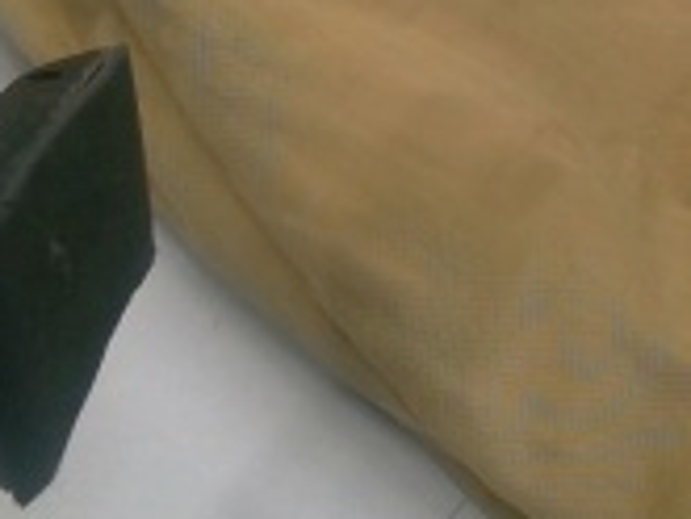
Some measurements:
What depth would a depth sensor at the camera report for the cloth near (429, 136)? 16.9 centimetres
distance camera pixel (563, 362) 16.4 centimetres
Please determine how far apart the cloth near (429, 136) and pixel (307, 106) are. 2.3 centimetres
Please determine how far apart pixel (249, 161) and pixel (152, 152) are. 3.0 centimetres
what's the real distance pixel (647, 479) to pixel (672, 458) 0.6 centimetres
Is it more than 40 centimetres from the camera to pixel (249, 161)? No
what is distance of pixel (307, 106) to the camera 16.7 centimetres
